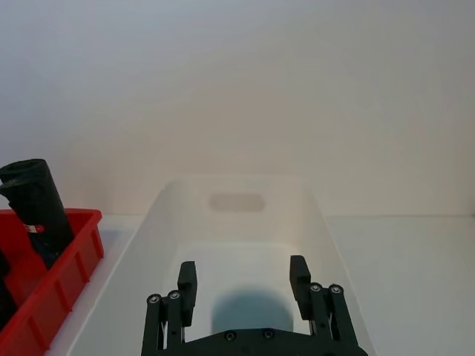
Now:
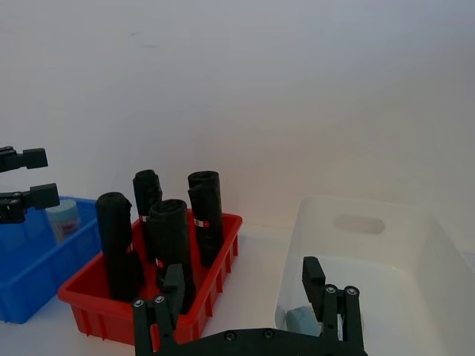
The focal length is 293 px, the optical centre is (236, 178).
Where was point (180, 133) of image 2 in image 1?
[15, 112]
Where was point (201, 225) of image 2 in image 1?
[34, 230]
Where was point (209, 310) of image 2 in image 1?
[41, 340]
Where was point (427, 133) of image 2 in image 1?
[300, 95]
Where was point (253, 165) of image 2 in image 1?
[117, 145]
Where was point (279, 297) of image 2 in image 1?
[92, 327]
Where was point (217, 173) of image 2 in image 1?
[43, 161]
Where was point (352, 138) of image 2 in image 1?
[224, 104]
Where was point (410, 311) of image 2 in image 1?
[289, 292]
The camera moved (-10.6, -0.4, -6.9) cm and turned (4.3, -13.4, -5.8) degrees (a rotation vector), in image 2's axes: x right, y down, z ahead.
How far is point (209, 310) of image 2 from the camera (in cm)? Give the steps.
Same point in image 1: (41, 340)
Lens distortion: small
Without the rotation = (41, 340) rotated by (-4.3, 13.4, 5.8) degrees = (108, 332)
Disparity in x = 108 - 209 = -101 px
Pixels from centre = 108 - 236 = -128 px
Depth = (focal length × move right - pixels from centre × move ahead) / disparity = (293 × (-10.6) - (-128) × (-6.9)) / (-101) = (-3105.8 - 883.2) / (-101) = -3989 / (-101) = 39.5 cm
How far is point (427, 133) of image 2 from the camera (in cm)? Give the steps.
Same point in image 1: (300, 95)
Lens distortion: small
Without the rotation = (300, 95) rotated by (-4.3, 13.4, 5.8) degrees = (383, 123)
Disparity in x = 383 - 427 = -44 px
Pixels from centre = 383 - 236 = 147 px
Depth = (focal length × move right - pixels from centre × move ahead) / disparity = (293 × (-10.6) - 147 × (-6.9)) / (-44) = (-3105.8 - (-1014.3)) / (-44) = -2091.5 / (-44) = 47.5 cm
